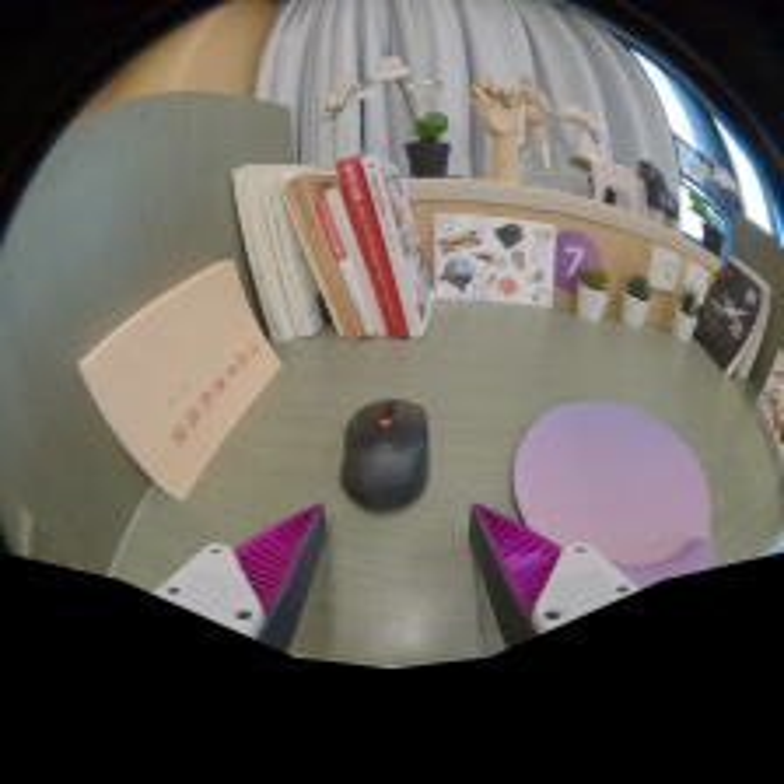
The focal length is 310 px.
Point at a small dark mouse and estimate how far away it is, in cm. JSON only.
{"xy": [386, 460], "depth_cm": 20.6}
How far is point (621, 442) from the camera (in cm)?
22.8
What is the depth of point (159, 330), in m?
0.209
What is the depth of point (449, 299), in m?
0.518
